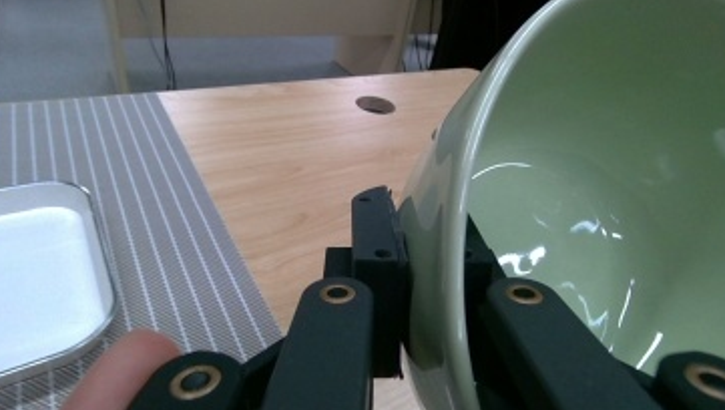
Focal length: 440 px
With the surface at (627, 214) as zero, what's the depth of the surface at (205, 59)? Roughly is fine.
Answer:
1.88 m
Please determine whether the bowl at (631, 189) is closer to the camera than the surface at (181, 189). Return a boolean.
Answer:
true
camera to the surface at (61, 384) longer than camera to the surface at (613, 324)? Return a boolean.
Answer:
true
